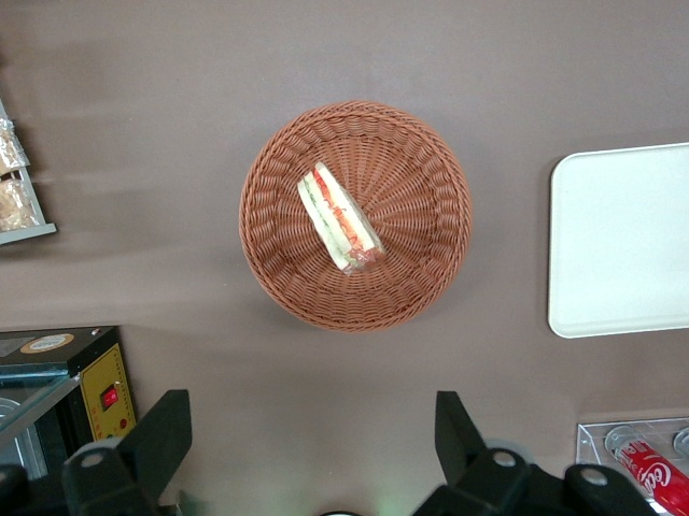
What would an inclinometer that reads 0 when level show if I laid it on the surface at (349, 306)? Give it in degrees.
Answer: 48
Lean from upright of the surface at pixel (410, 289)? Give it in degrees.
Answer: 40
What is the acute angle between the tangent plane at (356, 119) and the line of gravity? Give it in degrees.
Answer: 27
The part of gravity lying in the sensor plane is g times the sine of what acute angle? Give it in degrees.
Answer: 13
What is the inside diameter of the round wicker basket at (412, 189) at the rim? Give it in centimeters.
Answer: 27.5
